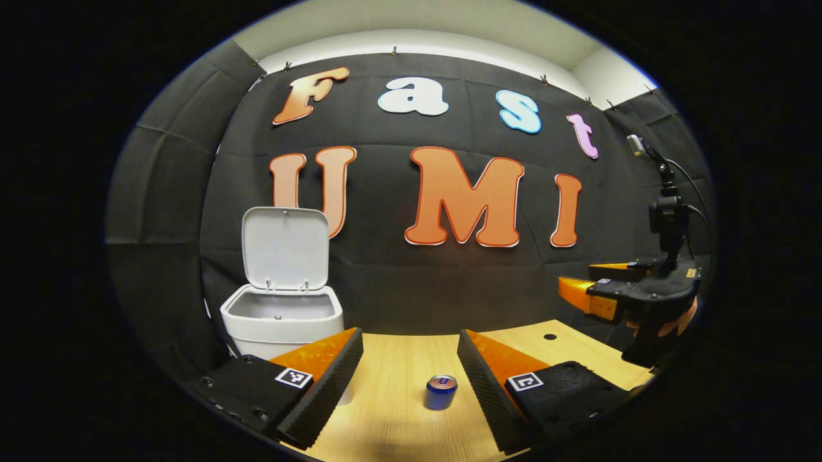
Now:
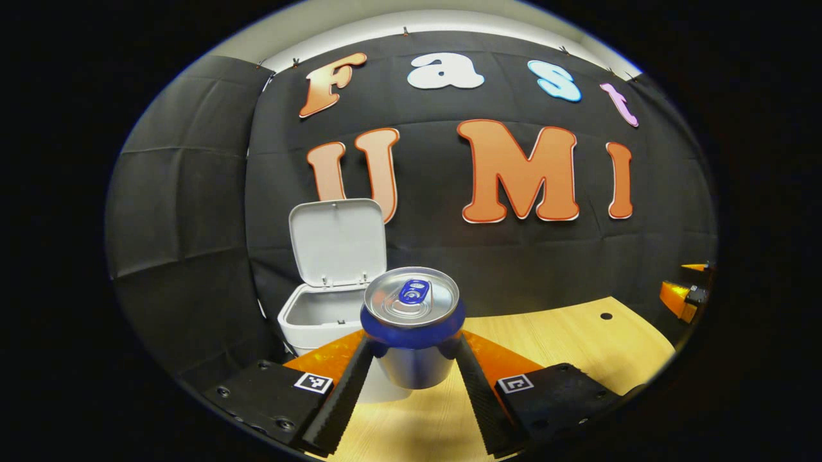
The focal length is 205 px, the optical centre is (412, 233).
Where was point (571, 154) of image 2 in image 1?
[517, 185]
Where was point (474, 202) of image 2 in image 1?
[417, 224]
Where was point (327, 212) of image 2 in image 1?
[278, 218]
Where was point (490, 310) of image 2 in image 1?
[428, 328]
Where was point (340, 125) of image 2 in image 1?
[306, 137]
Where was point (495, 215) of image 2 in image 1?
[435, 238]
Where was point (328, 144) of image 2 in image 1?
[291, 154]
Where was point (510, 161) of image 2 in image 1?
[456, 188]
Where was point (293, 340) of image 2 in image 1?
[235, 333]
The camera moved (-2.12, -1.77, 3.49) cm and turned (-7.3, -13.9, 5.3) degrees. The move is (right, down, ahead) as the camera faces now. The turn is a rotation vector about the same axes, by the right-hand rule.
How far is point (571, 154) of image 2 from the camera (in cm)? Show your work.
Same point in image 1: (517, 185)
Lens distortion: too large to triangulate
Estimated depth ≈ 43.0 cm
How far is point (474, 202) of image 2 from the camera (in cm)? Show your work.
Same point in image 1: (417, 224)
Lens distortion: small
Without the rotation = (417, 224) rotated by (7.3, 13.9, -5.3) degrees = (466, 194)
Parallax in x = 466 - 474 = -8 px, too small to triangulate
Estimated depth ≈ 53.2 cm
